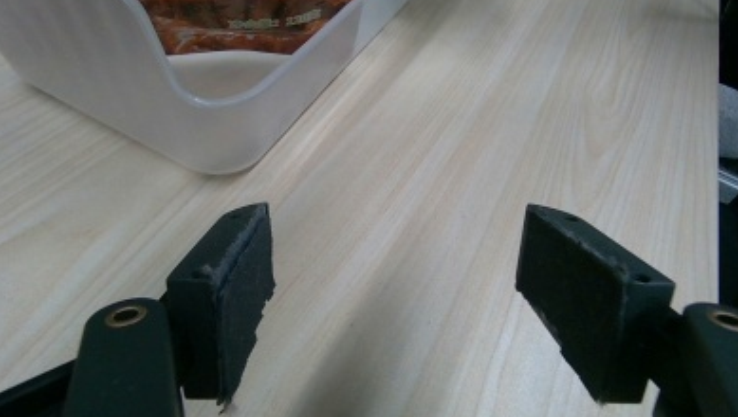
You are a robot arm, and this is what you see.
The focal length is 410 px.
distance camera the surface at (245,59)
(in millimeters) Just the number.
224
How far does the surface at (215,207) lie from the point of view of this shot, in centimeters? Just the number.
17.2
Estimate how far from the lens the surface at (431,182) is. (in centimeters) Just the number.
19.9
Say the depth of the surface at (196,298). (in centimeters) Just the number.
6.5
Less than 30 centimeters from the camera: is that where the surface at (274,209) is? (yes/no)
yes
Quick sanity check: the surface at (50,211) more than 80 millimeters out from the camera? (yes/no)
yes
